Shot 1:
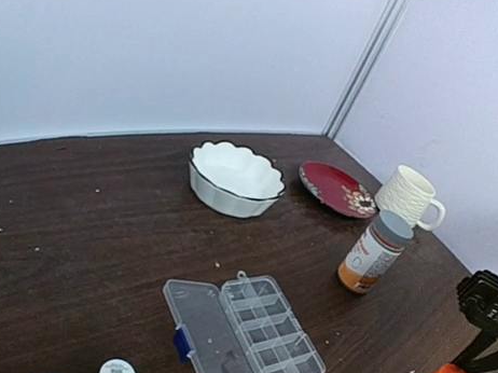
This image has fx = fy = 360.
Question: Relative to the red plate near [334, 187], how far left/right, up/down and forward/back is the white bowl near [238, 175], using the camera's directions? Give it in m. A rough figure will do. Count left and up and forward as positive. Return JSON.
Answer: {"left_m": 0.18, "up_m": 0.00, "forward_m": -0.10}

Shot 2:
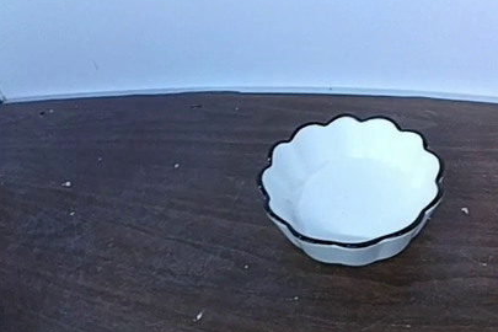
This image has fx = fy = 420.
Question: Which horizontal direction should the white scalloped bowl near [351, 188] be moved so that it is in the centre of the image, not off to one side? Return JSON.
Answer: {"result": "left"}

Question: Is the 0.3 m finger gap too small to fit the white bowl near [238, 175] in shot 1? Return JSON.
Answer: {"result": false}

